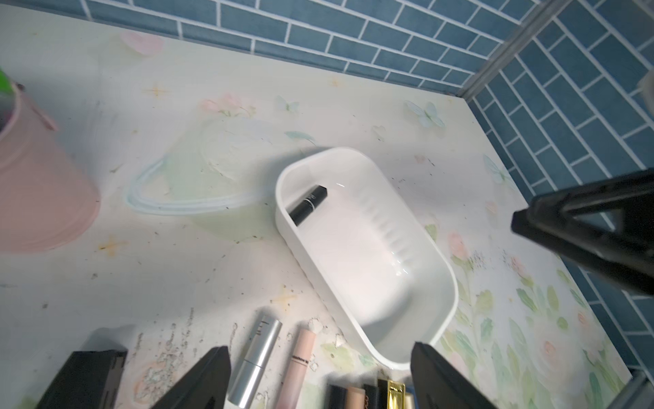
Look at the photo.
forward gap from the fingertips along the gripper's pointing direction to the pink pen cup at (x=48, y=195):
11.1 cm
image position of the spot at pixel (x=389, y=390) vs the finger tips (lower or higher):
lower
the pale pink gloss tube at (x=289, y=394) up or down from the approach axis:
down
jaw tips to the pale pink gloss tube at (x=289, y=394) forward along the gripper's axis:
7.2 cm
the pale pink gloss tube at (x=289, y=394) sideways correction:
3.1 cm left
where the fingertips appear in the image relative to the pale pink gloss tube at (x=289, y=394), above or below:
above
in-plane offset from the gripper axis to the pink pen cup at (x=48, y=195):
21.8 cm left / 2.2 cm up
